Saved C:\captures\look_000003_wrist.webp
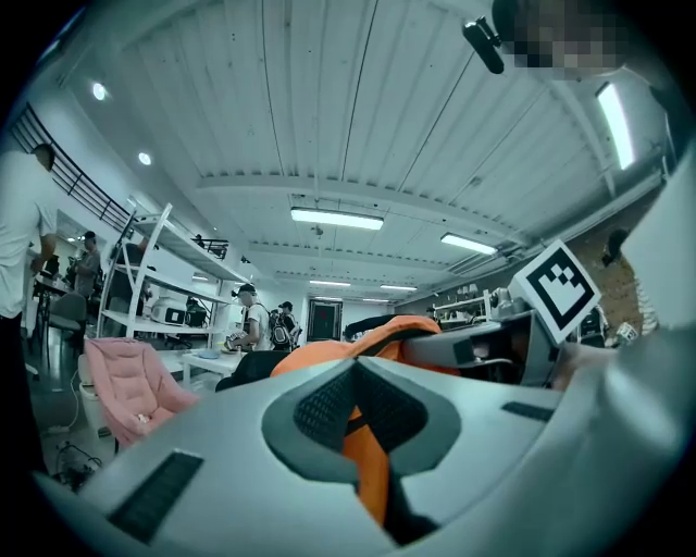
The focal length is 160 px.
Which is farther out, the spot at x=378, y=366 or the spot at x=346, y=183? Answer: spot at x=346, y=183
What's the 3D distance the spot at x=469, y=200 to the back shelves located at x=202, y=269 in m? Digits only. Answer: 3.98
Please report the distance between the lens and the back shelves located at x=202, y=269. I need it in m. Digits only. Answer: 2.01
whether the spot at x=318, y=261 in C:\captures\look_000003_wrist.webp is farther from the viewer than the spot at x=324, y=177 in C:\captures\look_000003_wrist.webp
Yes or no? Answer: Yes
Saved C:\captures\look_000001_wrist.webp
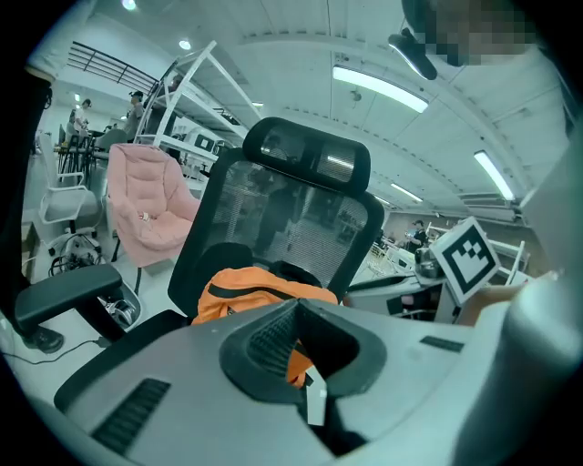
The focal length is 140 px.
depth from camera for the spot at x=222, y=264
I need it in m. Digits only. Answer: 0.32
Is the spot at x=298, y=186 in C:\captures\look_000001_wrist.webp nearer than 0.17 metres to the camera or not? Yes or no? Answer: No
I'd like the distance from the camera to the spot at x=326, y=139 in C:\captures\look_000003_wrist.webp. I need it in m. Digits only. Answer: 1.32
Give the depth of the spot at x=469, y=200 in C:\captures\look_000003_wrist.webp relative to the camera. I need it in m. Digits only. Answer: 1.85
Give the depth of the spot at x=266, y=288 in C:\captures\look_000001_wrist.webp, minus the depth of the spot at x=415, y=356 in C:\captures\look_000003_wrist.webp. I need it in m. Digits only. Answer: 0.05
